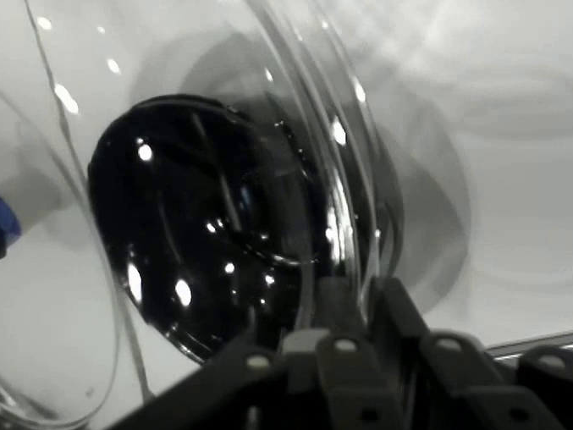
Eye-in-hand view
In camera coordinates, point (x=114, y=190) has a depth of 16.9 in.
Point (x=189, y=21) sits 18.2 in from the camera.
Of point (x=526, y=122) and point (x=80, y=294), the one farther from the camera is point (x=80, y=294).
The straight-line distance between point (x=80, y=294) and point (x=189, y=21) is 14.1 in.
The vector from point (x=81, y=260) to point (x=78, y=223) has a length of 2.0 in.
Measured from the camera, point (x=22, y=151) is 24.1 in away.
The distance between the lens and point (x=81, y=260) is 25.8 in.
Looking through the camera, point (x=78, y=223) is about 24.6 in away.
